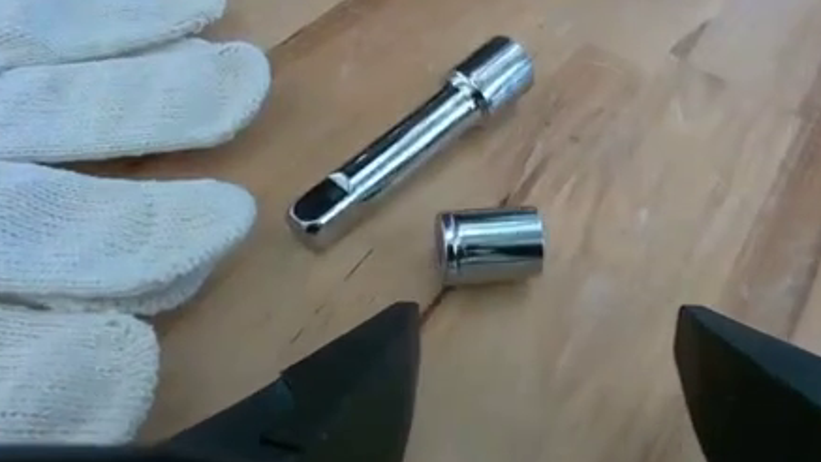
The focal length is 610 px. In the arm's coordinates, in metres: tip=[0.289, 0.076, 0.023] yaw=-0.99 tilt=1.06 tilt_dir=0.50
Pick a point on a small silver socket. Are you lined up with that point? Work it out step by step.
Small silver socket: pixel (491, 246)
Where the gripper would land if it went straight down: (532, 374)
Gap right in the picture ~ -0.010 m
Gap up in the picture ~ 0.022 m
Picture right, in the arm's axes = (cos(yaw), sin(yaw)) = (cos(-0.99), sin(-0.99)) = (0.549, -0.836)
Picture up, in the arm's axes = (-sin(yaw), cos(yaw)) = (0.836, 0.549)
Move = gap right * picture right + gap up * picture up = -0.010 * (0.549, -0.836) + 0.022 * (0.836, 0.549) = (0.013, 0.020) m
Target = tip + move = (0.289, 0.076) + (0.013, 0.020) = (0.302, 0.096) m
Distance to move = sqrt(0.013**2 + 0.020**2) = 0.024 m
Lined up (within 0.02 m)? 0.024 >= 0.02, so no
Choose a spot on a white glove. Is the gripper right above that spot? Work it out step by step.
White glove: pixel (38, 203)
Where the gripper would land if it went straight down: (532, 374)
Gap right in the picture ~ -0.099 m
Gap up in the picture ~ 0.023 m
Picture right, in the arm's axes = (cos(yaw), sin(yaw)) = (cos(-0.99), sin(-0.99)) = (0.549, -0.836)
Picture up, in the arm's axes = (-sin(yaw), cos(yaw)) = (0.836, 0.549)
Move = gap right * picture right + gap up * picture up = -0.099 * (0.549, -0.836) + 0.023 * (0.836, 0.549) = (-0.035, 0.095) m
Target = tip + move = (0.289, 0.076) + (-0.035, 0.095) = (0.254, 0.171) m
Distance to move = sqrt((-0.035)**2 + 0.095**2) = 0.101 m
Lined up (within 0.02 m)? 0.101 >= 0.02, so no
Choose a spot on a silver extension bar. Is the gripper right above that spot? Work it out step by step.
Silver extension bar: pixel (404, 149)
Where the gripper would land if it went straight down: (532, 374)
Gap right in the picture ~ -0.030 m
Gap up in the picture ~ 0.047 m
Picture right, in the arm's axes = (cos(yaw), sin(yaw)) = (cos(-0.99), sin(-0.99)) = (0.549, -0.836)
Picture up, in the arm's axes = (-sin(yaw), cos(yaw)) = (0.836, 0.549)
Move = gap right * picture right + gap up * picture up = -0.030 * (0.549, -0.836) + 0.047 * (0.836, 0.549) = (0.023, 0.051) m
Target = tip + move = (0.289, 0.076) + (0.023, 0.051) = (0.312, 0.127) m
Distance to move = sqrt(0.023**2 + 0.051**2) = 0.056 m
Lined up (within 0.02 m)? 0.056 >= 0.02, so no
